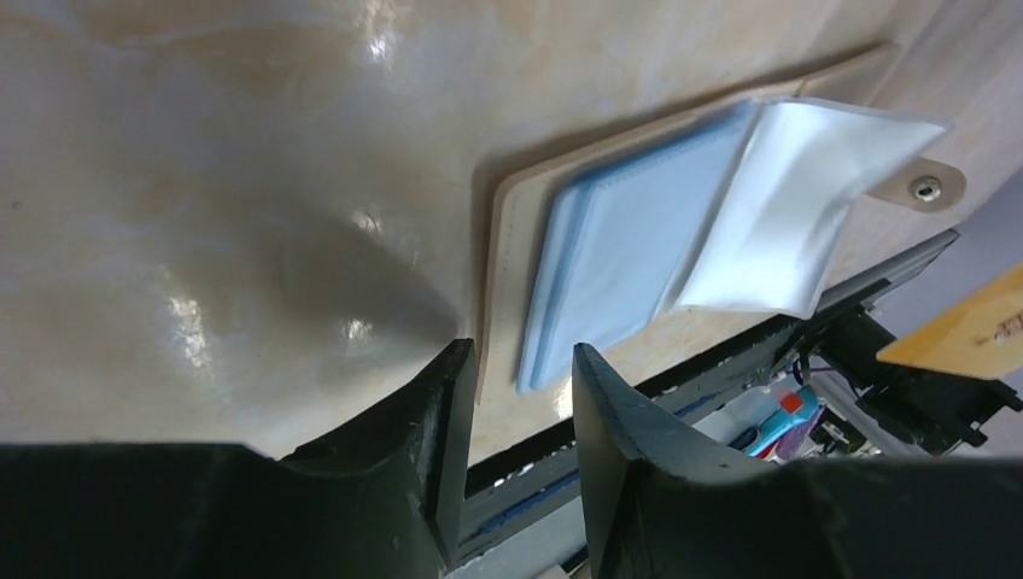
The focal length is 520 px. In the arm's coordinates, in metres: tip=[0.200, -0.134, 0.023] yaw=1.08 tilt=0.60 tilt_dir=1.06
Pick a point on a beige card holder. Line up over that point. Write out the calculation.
Beige card holder: pixel (847, 83)
Spot straight below the gripper: (497, 329)
Offset right in the picture ≈ 0.134 m
Offset up in the picture ≈ 0.040 m
Picture right, in the arm's axes = (cos(yaw), sin(yaw)) = (cos(1.08), sin(1.08)) = (0.471, 0.882)
Picture up, in the arm's axes = (-sin(yaw), cos(yaw)) = (-0.882, 0.471)
Move = offset right * picture right + offset up * picture up = 0.134 * (0.471, 0.882) + 0.040 * (-0.882, 0.471) = (0.028, 0.137) m
New position = tip + move = (0.200, -0.134) + (0.028, 0.137) = (0.228, 0.003) m
Distance to move = sqrt(0.028^2 + 0.137^2) = 0.140 m
Lined up to begin with (within 0.02 m)? 0.140 >= 0.02, so no
